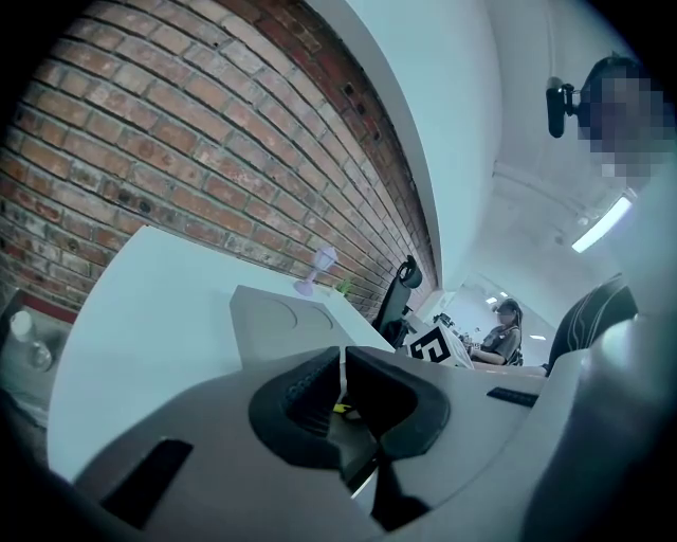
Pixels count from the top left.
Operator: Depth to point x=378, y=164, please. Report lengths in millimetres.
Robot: Approximately 546 millimetres.
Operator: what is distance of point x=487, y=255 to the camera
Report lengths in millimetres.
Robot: That's 2315 millimetres.
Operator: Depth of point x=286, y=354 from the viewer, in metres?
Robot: Roughly 0.197 metres.
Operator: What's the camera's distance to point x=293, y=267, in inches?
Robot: It's roughly 22.8 inches from the lens.
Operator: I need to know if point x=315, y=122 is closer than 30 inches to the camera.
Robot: Yes
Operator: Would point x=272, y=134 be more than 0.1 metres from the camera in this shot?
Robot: Yes
